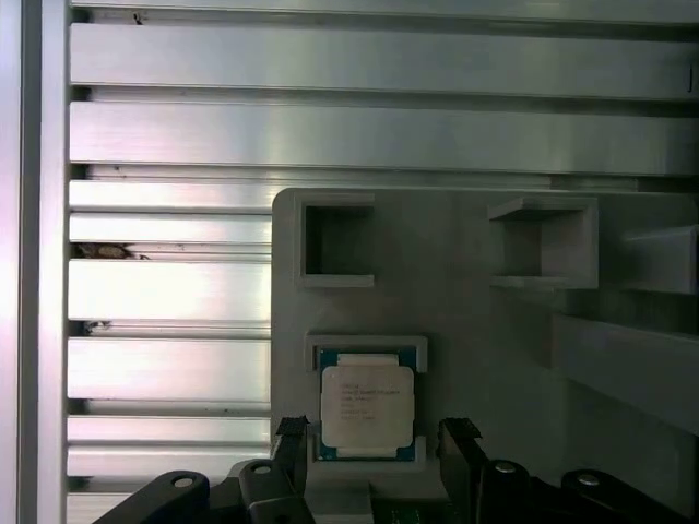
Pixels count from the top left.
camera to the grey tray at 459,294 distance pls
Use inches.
Roughly 8.5 in.
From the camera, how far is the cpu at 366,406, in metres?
Around 0.199 m.
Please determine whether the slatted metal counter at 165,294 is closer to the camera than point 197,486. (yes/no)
No.
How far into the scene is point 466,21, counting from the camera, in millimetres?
I'd say 222 mm.
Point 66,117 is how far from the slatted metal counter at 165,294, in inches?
Approximately 4.0 in.
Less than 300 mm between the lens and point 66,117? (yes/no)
Yes.
